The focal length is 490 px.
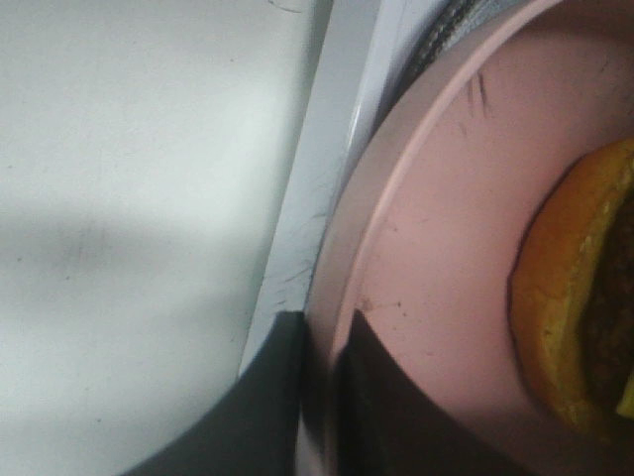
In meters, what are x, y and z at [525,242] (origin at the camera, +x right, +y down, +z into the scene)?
(0.071, 0.008, 0.170)

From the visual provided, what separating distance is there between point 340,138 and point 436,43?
0.135 ft

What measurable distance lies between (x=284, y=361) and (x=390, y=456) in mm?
32

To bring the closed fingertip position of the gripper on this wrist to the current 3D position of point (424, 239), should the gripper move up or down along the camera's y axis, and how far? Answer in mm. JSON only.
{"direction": "up", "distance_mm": 25}

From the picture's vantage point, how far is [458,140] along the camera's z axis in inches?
5.68

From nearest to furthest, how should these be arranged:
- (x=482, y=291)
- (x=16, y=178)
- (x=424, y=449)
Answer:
1. (x=424, y=449)
2. (x=16, y=178)
3. (x=482, y=291)

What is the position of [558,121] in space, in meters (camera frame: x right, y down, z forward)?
(0.079, -0.032, 0.163)

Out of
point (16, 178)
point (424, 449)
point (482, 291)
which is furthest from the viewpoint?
point (482, 291)

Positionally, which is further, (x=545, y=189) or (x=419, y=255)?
(x=545, y=189)

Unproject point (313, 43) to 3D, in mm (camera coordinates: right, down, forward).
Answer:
(-1, -67, 188)

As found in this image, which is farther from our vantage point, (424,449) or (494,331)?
(494,331)

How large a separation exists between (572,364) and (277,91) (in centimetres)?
13.5

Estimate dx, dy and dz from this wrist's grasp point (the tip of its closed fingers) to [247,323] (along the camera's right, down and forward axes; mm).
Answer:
(-27, 9, 73)

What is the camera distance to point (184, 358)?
7.17 inches

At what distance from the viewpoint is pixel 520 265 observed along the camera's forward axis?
168 mm

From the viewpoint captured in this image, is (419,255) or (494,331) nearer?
(419,255)

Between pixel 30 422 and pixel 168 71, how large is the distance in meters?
0.120

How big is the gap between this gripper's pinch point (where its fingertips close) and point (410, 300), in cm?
3.9

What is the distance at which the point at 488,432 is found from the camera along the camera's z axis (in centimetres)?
17.1

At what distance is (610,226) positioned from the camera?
15.5cm

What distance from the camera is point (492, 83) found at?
0.144 m

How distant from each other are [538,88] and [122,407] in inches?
6.80

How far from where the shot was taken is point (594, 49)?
154 millimetres

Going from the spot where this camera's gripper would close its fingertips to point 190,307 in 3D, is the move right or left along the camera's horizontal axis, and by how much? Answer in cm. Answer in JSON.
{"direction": "left", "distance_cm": 4.6}

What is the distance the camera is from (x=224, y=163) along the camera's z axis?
17.7cm

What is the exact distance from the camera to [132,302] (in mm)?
169

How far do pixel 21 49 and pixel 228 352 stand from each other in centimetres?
12.1
